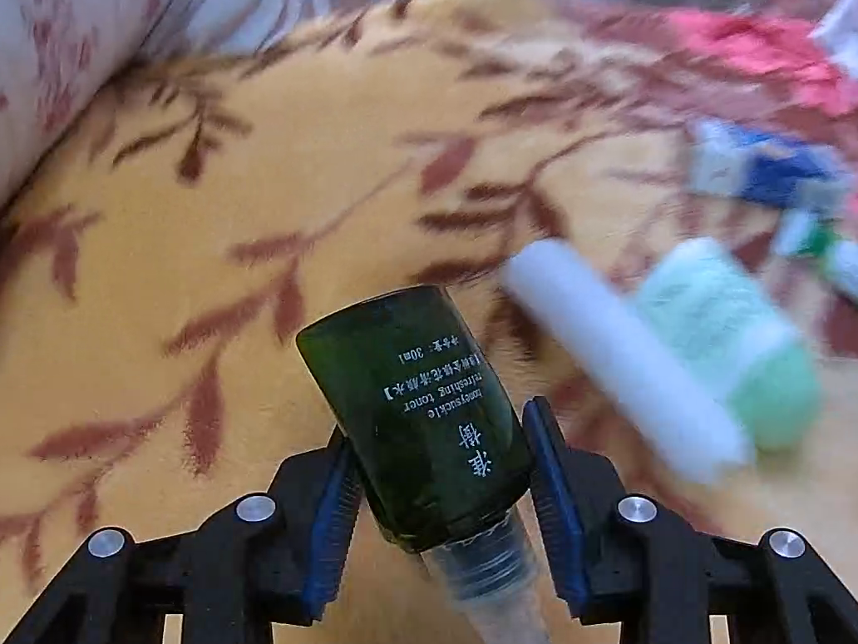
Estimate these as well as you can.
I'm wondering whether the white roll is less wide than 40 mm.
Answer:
yes
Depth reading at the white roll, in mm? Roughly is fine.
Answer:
152 mm
